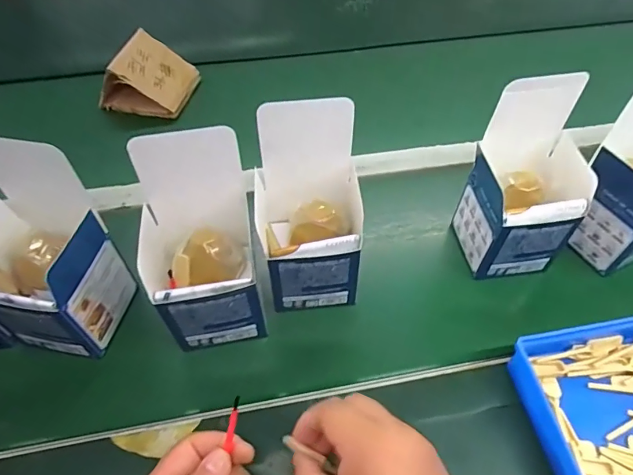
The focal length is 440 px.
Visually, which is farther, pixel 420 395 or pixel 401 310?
pixel 401 310

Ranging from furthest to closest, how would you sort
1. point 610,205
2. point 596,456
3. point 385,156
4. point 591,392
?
point 385,156
point 610,205
point 591,392
point 596,456

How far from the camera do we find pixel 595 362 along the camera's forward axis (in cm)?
38.4

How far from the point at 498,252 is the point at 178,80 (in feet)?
1.641

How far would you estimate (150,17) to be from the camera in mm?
1096

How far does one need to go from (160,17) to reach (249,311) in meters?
1.017

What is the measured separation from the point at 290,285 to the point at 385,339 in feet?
0.632

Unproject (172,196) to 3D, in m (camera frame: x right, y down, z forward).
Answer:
(-0.120, -0.034, 0.370)

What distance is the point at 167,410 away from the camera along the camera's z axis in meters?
0.421

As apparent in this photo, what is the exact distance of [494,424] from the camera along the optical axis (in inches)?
14.47

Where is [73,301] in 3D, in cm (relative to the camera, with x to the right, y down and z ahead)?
(-19.5, 5.1, 35.7)

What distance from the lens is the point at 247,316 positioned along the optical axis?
1.271ft

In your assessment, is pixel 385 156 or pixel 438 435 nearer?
pixel 438 435

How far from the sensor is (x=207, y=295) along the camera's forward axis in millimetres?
350

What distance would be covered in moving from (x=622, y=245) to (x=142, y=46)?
0.634 meters

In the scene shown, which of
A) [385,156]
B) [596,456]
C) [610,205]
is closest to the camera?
[596,456]

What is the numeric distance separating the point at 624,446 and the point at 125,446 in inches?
15.81

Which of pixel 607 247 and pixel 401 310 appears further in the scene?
pixel 401 310

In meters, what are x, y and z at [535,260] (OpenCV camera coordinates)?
(0.226, 0.024, 0.452)

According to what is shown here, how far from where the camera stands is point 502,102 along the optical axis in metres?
0.383

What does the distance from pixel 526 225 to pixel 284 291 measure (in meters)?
0.228

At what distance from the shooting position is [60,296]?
1.111ft

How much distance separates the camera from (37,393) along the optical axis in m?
0.401
